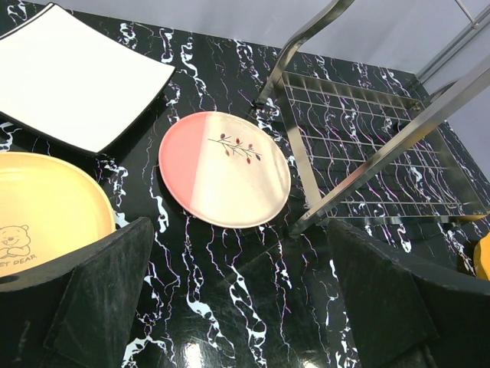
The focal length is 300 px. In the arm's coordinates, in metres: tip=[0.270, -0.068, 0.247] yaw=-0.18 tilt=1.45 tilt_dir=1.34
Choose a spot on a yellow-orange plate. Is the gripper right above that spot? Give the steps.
Yellow-orange plate: pixel (57, 211)
Going straight down, the gripper lands at: (169, 310)
Offset right in the picture ≈ -0.143 m
Offset up in the picture ≈ 0.094 m
Picture right, in the arm's axes = (cos(yaw), sin(yaw)) = (cos(-0.18), sin(-0.18)) = (0.984, -0.179)
Picture up, in the arm's axes = (-sin(yaw), cos(yaw)) = (0.179, 0.984)
Move = offset right · picture right + offset up · picture up = -0.143 · (0.984, -0.179) + 0.094 · (0.179, 0.984) = (-0.124, 0.118) m
Goal = tip + move = (0.270, -0.068) + (-0.124, 0.118) = (0.146, 0.050) m
Distance to move = √((-0.124)² + 0.118²) = 0.171 m
Lined up (within 0.02 m)? 0.171 ≥ 0.02, so no
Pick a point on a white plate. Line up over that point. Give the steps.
White plate: pixel (75, 86)
Going straight down, the gripper lands at: (169, 310)
Offset right in the picture ≈ -0.175 m
Offset up in the picture ≈ 0.277 m
Picture right, in the arm's axes = (cos(yaw), sin(yaw)) = (cos(-0.18), sin(-0.18)) = (0.984, -0.179)
Picture up, in the arm's axes = (-sin(yaw), cos(yaw)) = (0.179, 0.984)
Move = offset right · picture right + offset up · picture up = -0.175 · (0.984, -0.179) + 0.277 · (0.179, 0.984) = (-0.123, 0.304) m
Goal = tip + move = (0.270, -0.068) + (-0.123, 0.304) = (0.147, 0.236) m
Distance to move = √((-0.123)² + 0.304²) = 0.328 m
Already lined up (within 0.02 m)? 0.328 ≥ 0.02, so no
